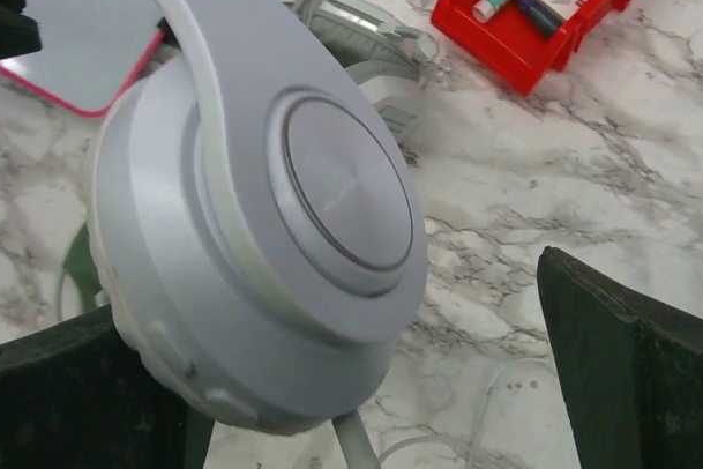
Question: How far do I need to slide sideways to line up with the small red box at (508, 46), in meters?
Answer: right by 0.093

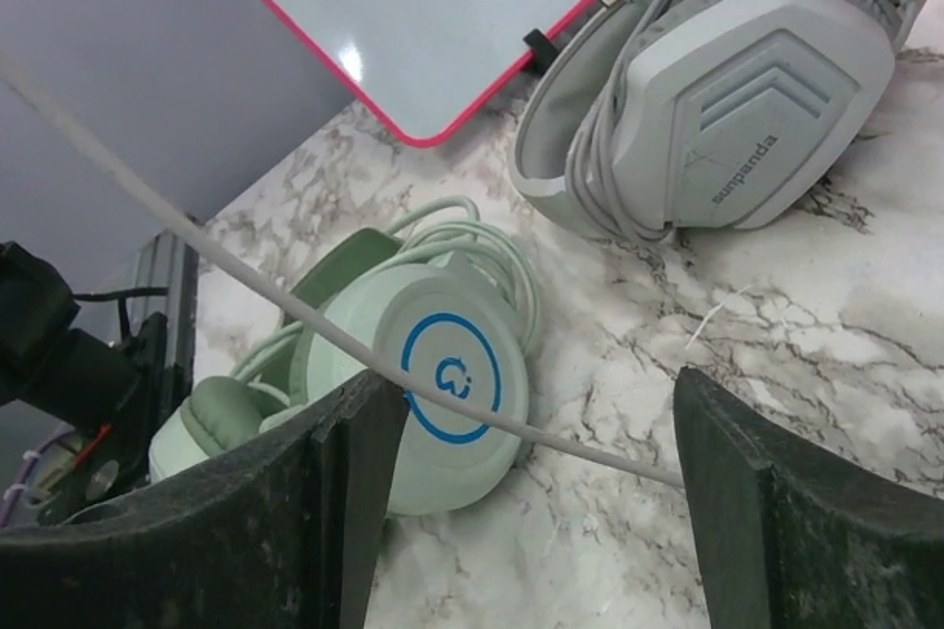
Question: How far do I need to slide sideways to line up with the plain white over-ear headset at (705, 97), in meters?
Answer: right by 0.061

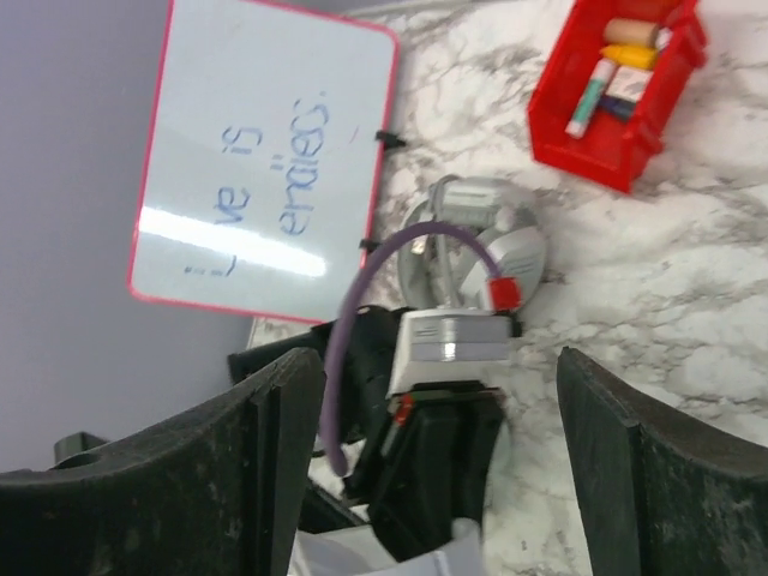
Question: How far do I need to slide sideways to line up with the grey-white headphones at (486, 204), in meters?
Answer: right by 0.036

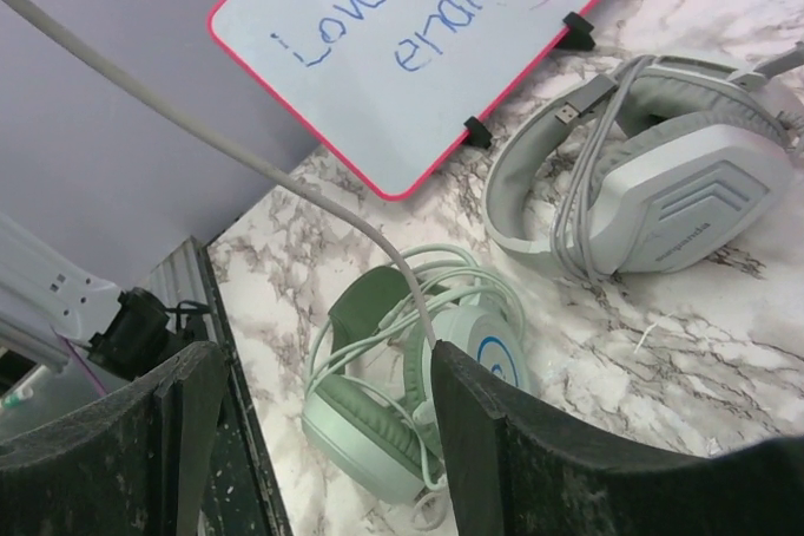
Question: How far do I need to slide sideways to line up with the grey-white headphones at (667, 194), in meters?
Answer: right by 0.197

